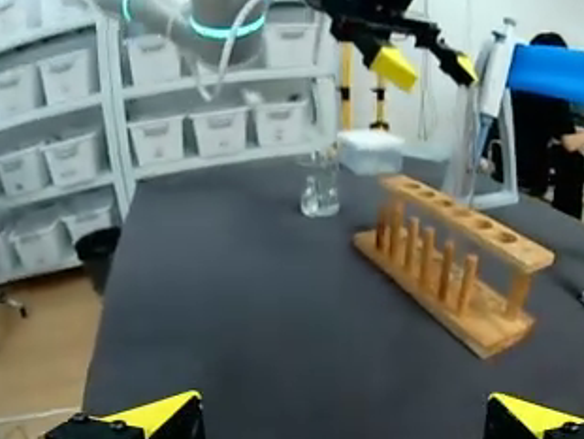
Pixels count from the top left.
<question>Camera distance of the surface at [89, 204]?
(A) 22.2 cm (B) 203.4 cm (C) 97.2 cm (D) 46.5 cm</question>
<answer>(B) 203.4 cm</answer>
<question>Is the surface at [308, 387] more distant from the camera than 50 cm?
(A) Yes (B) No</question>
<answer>(B) No</answer>
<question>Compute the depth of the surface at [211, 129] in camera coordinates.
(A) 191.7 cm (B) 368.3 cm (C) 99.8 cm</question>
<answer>(A) 191.7 cm</answer>
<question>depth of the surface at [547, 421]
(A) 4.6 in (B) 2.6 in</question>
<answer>(B) 2.6 in</answer>
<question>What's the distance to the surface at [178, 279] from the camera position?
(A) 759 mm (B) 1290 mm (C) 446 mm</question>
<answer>(C) 446 mm</answer>
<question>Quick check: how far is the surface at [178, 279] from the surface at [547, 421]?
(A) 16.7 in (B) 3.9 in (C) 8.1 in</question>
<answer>(A) 16.7 in</answer>
